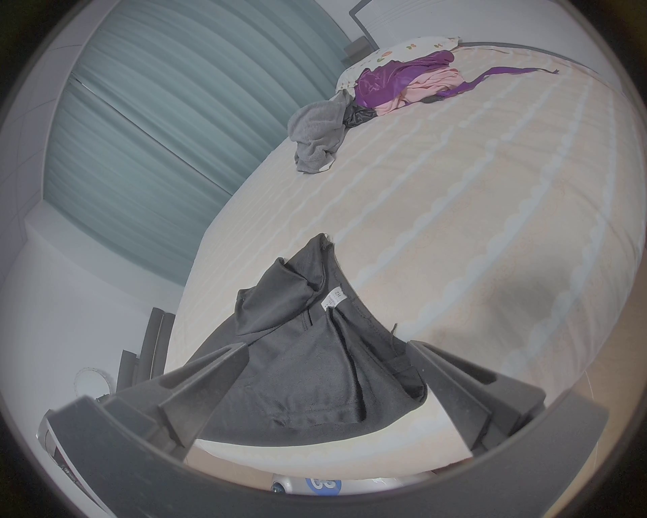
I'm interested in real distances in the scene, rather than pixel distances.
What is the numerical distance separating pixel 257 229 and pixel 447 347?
48.6 centimetres

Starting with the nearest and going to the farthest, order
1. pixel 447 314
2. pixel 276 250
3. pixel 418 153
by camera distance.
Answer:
pixel 447 314
pixel 418 153
pixel 276 250

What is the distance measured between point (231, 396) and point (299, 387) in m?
0.16

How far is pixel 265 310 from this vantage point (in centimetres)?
25.2

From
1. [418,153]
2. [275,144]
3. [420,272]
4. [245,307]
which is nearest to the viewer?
[420,272]

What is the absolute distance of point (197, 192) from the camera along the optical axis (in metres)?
1.38

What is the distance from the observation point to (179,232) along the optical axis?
1623 mm

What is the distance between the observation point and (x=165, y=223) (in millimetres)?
1489

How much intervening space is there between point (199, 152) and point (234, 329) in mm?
1604

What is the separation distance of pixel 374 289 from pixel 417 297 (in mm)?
46

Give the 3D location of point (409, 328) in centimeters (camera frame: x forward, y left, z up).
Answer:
(13.8, -7.6, -6.1)

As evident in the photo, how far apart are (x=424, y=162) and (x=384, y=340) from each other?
0.771ft

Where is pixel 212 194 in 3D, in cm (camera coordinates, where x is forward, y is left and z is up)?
(144.2, 105.8, 61.3)

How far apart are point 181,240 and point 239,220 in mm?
1676

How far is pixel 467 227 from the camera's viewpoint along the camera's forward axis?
0.459 feet

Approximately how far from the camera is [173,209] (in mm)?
1420

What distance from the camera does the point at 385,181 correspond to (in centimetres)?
23.9

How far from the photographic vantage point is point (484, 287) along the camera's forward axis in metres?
0.11

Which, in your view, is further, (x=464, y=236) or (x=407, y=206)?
(x=407, y=206)

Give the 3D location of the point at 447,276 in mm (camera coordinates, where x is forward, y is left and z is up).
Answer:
(137, -111, -15)

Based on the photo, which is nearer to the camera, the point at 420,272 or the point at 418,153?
the point at 420,272

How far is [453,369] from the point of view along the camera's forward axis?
51 mm
